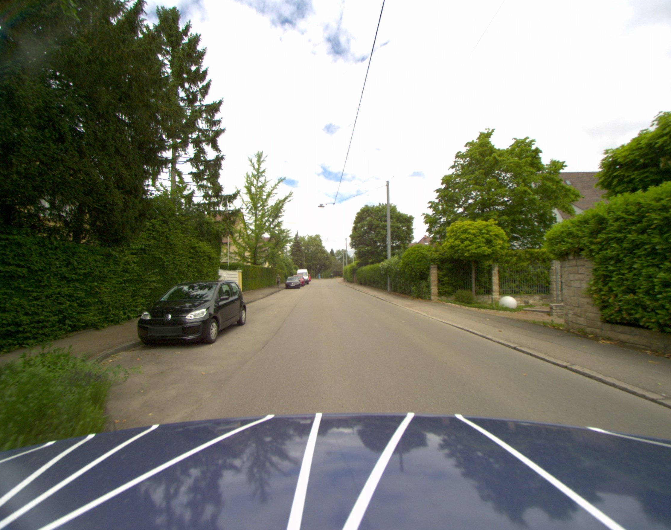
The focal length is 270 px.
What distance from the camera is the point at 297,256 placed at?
76.6 metres

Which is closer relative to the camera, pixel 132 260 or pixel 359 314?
pixel 132 260

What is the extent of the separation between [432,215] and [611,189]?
48.2 ft

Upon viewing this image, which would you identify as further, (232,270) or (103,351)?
(232,270)

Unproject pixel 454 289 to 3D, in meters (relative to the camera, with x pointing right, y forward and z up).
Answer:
(6.43, 15.17, -1.34)

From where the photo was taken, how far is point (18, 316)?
490 centimetres

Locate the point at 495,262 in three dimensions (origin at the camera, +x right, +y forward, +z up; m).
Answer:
(8.87, 15.80, 0.13)

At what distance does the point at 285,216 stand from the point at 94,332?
25.4m

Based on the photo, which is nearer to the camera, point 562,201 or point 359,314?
point 359,314

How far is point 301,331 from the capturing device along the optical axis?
7.98 m

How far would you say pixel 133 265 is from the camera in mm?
8223

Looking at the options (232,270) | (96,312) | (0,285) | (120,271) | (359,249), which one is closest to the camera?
(0,285)

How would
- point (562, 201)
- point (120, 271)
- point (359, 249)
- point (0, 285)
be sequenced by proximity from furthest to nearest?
1. point (359, 249)
2. point (562, 201)
3. point (120, 271)
4. point (0, 285)

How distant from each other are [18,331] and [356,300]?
14380 mm

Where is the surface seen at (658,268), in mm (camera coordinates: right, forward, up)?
(5537, 5042, -78)

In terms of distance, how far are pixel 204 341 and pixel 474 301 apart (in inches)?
484

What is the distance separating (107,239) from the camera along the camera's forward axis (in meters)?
6.98

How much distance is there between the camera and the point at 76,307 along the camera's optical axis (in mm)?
6221

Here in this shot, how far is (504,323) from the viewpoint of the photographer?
8.46 m

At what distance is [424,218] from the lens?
2186cm

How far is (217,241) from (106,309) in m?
8.35

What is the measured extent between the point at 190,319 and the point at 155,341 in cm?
79

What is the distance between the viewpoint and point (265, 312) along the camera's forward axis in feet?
40.0
